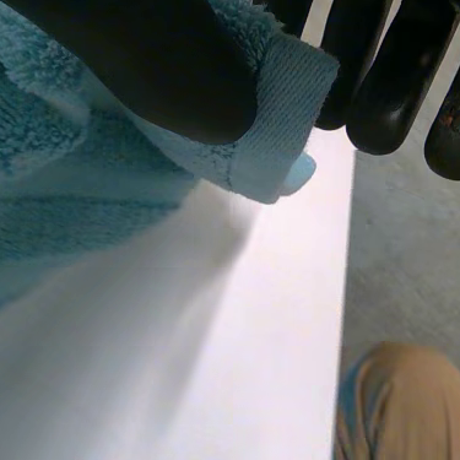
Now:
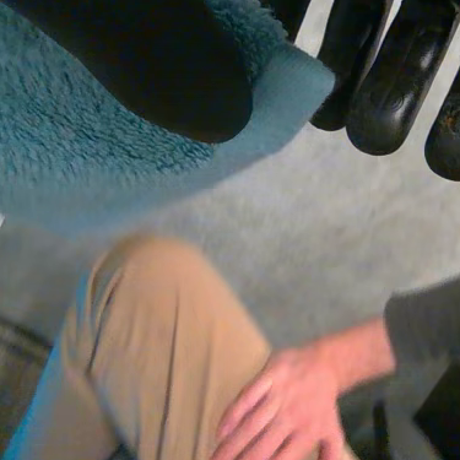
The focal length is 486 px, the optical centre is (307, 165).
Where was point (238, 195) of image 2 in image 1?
[448, 293]
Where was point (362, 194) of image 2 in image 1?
out of view
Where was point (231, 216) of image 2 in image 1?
[440, 314]
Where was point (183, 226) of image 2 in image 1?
[392, 323]
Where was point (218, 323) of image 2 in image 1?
out of view
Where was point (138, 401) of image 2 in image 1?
out of view
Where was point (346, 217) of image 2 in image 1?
out of view
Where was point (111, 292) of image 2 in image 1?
[383, 406]
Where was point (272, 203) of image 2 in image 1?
out of view
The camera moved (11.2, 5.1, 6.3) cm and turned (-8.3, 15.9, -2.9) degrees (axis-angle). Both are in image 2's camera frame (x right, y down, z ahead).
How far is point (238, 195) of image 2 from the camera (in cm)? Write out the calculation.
In image 1: (448, 293)
Lens distortion: small
Without the rotation = (448, 293) rotated by (8.3, -15.9, 2.9) degrees = (303, 219)
Parallax in x = 303 - 238 = 65 px
Pixels from centre = 303 - 307 = -4 px
Depth = (focal length * move right - pixels from centre * move ahead) / parallax = (486 * 11.2 - (-4) * 6.3) / 65 = (5443.2 - (-25.2)) / 65 = 5468.4 / 65 = 84.1 cm
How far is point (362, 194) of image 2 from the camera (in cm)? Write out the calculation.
In image 1: out of view, so can't triangulate
Estimated depth: about 85.2 cm
